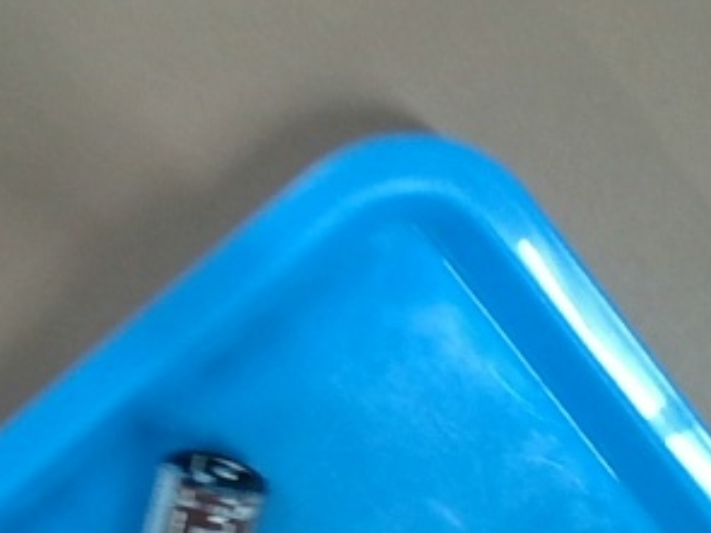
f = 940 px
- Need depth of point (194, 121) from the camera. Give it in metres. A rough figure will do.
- 0.25 metres.
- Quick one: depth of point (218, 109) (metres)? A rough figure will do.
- 0.25 metres.
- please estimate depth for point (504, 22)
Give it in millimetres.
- 258 millimetres.
